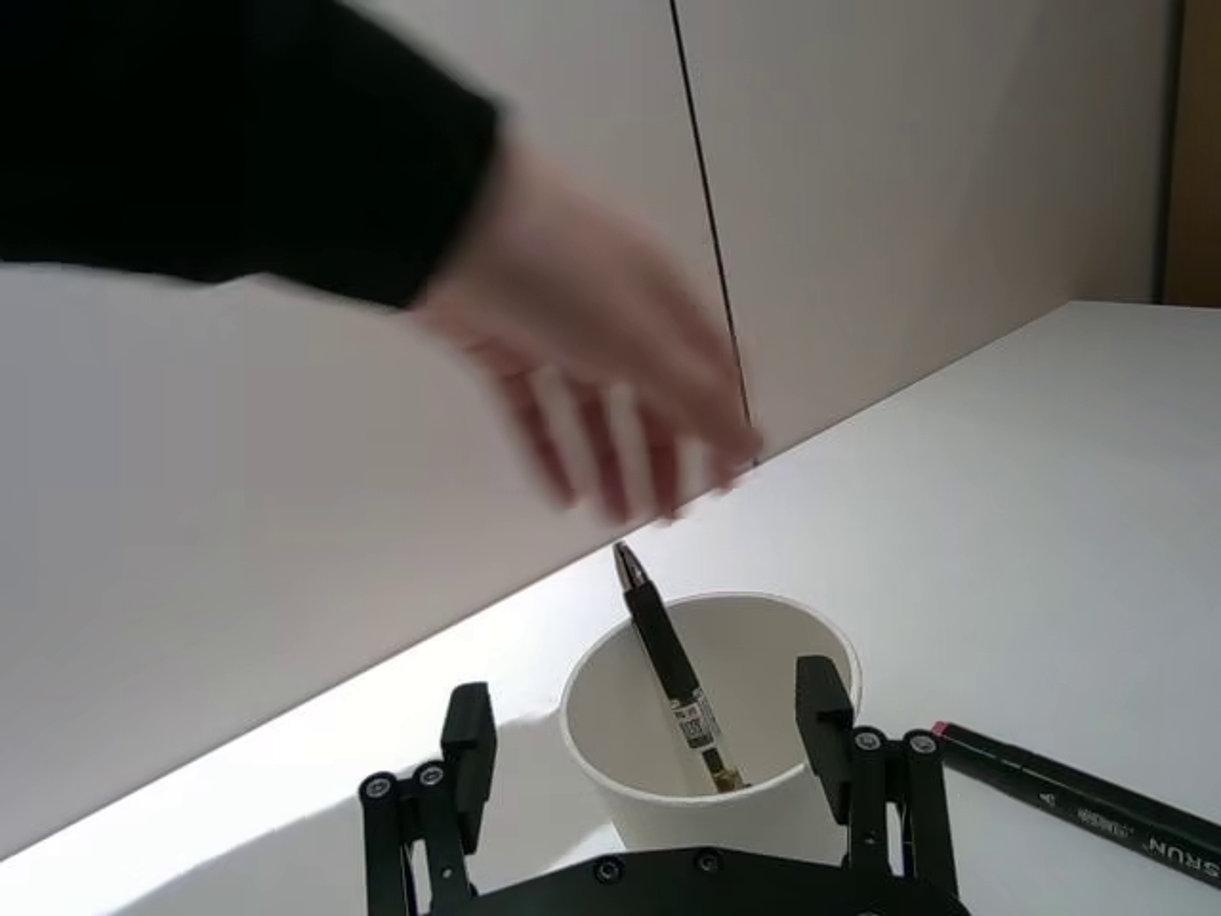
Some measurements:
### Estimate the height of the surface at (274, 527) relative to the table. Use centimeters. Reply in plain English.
Its height is 10.9 cm.

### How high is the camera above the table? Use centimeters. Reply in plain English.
The camera is at 26.8 cm.

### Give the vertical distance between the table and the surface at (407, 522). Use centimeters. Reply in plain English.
Its height is 7.9 cm.

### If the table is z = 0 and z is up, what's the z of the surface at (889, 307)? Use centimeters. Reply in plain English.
It's 7.8 cm up.

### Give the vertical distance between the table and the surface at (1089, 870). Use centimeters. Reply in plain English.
Its height is 0.0 cm.

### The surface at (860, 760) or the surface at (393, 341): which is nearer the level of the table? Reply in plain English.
It's the surface at (860, 760).

